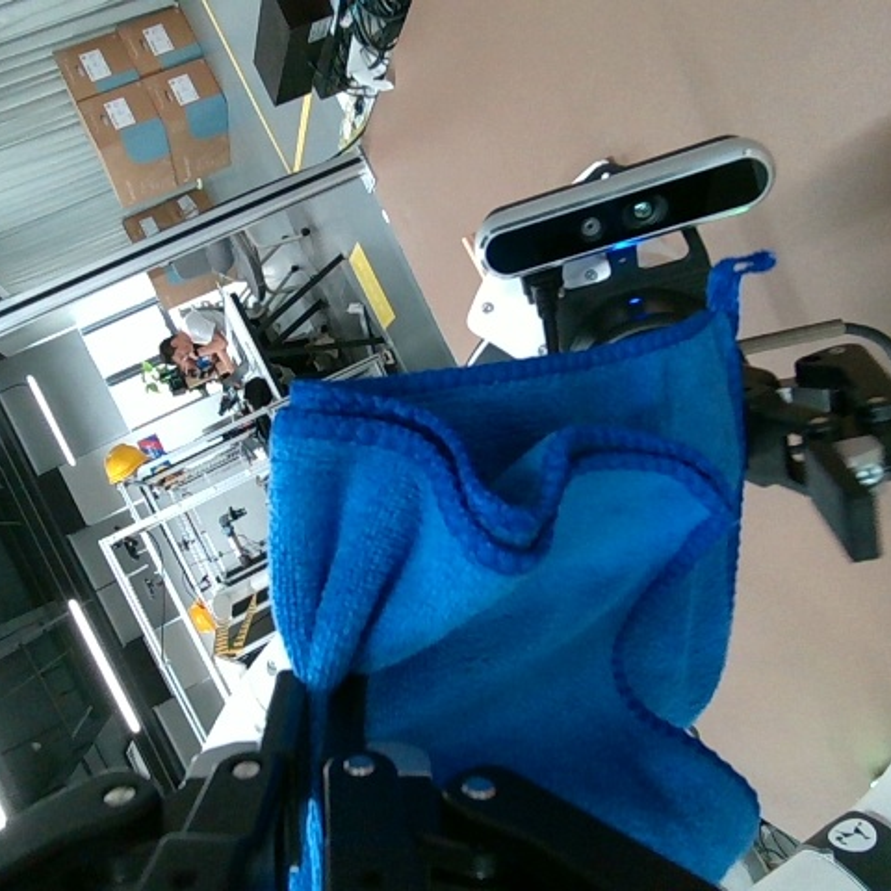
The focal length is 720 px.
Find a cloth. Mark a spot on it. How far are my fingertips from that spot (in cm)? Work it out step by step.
Where the fingertips would meet: at (321, 710), depth ≈ 16.4 cm
Cloth: at (513, 557), depth ≈ 14.1 cm
Forward = object depth - fingertip depth = 14.1 - 16.4 = -2.3 cm
Right of the fingertips ≈ 3.9 cm
Down from the fingertips ≈ -3.8 cm
Total distance = √(forward² + right² + down²) = √((-2.3)² + 3.9² + (-3.8)²) = 5.9 cm
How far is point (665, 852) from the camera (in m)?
0.159
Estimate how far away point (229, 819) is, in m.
0.101
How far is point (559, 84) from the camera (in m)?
0.712
